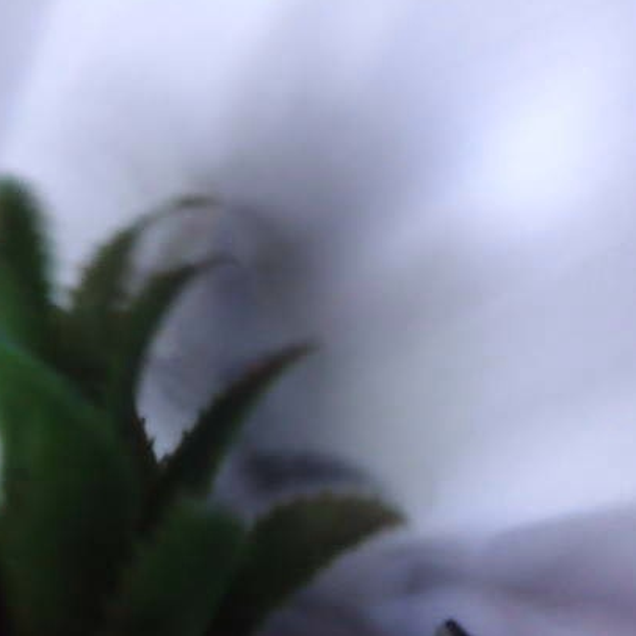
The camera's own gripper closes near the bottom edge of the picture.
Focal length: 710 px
Question: Which direction along each gripper axis, and how far, to get the fingertips on the pineapple near 60,577?
Answer: 1.1 cm to the left, then 1.8 cm up, then 0.8 cm back

